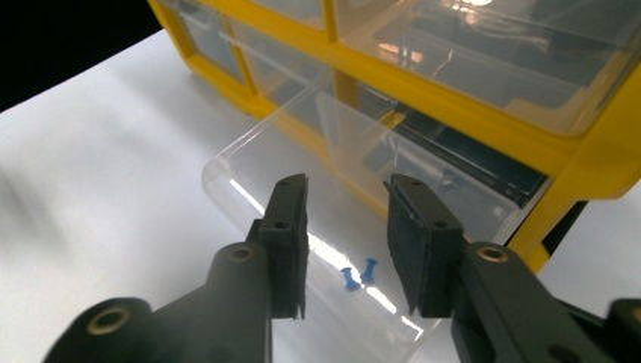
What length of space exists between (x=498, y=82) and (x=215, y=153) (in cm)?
24.6

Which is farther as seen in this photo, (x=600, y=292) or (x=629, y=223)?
(x=629, y=223)

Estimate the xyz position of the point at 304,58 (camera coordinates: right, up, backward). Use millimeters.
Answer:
(-9, 71, -189)

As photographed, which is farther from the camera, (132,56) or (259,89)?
(132,56)

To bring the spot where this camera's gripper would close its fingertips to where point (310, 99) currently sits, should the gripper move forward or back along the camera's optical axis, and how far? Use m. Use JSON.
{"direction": "forward", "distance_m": 0.069}

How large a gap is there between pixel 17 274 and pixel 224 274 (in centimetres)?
29.4

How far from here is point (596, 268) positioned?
197 mm

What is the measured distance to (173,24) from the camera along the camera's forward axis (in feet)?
1.095

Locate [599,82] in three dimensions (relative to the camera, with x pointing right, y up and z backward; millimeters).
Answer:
(81, 29, -95)

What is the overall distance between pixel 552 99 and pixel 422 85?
0.048m

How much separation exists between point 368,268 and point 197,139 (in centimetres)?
20.5

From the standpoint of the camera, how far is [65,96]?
39.8 cm

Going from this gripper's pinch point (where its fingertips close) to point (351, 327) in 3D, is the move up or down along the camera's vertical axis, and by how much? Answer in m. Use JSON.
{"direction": "down", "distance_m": 0.082}

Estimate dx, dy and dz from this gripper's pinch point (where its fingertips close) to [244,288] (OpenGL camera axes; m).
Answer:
(-0.023, -0.013, 0.052)

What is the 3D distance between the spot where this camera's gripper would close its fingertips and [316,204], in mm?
142

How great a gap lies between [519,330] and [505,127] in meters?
0.092

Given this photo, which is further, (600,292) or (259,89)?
(259,89)

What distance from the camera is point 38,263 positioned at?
258 mm

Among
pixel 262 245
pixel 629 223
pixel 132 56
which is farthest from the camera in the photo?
pixel 132 56

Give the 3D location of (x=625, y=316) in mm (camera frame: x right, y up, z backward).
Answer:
(48, -22, -52)

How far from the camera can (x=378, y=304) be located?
203 mm

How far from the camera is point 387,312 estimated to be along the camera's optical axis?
0.657 feet

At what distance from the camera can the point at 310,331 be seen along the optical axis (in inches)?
7.88

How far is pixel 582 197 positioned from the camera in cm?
10.7

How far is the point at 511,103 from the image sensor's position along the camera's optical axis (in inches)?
4.65

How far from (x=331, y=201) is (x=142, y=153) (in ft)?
0.643

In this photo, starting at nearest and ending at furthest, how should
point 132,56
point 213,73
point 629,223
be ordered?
point 629,223 → point 213,73 → point 132,56
